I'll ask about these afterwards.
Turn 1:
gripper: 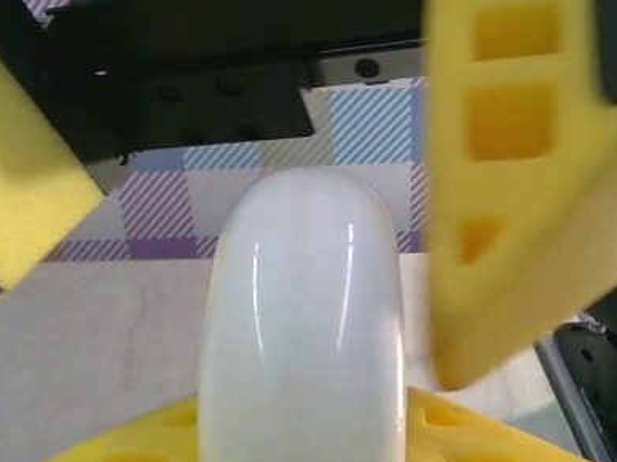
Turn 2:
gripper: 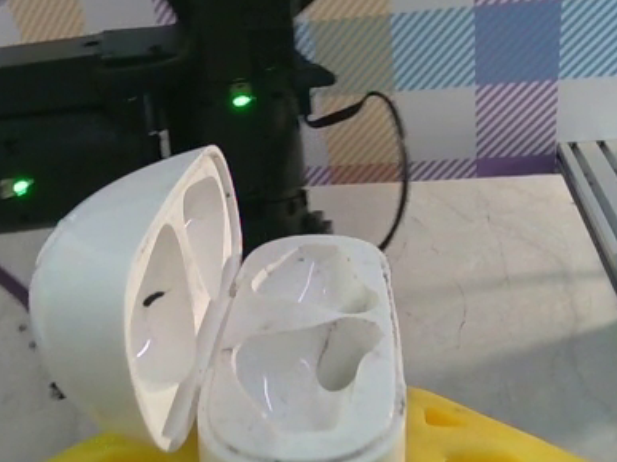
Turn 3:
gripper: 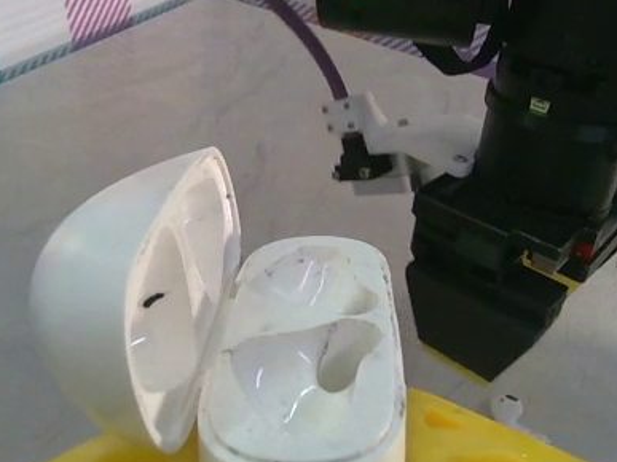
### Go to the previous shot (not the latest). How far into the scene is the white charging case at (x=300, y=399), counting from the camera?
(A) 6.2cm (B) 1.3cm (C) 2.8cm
(A) 6.2cm

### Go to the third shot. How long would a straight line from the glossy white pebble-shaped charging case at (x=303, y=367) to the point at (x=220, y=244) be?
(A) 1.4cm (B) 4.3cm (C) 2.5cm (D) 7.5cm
(C) 2.5cm

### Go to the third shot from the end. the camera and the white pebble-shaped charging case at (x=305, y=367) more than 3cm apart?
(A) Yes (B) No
(A) Yes

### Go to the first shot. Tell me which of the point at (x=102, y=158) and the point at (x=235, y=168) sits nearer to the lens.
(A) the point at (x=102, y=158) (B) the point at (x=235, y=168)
(A) the point at (x=102, y=158)

